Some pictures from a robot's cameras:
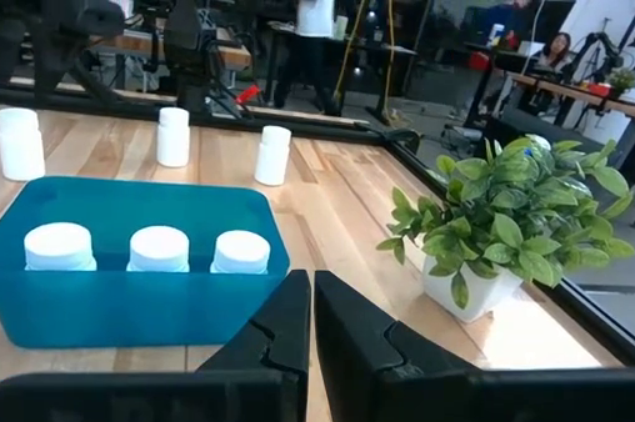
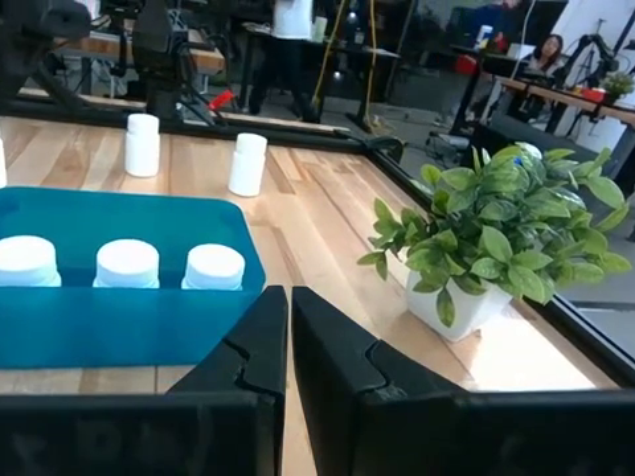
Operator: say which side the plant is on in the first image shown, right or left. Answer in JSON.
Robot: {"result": "right"}
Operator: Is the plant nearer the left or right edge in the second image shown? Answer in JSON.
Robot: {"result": "right"}
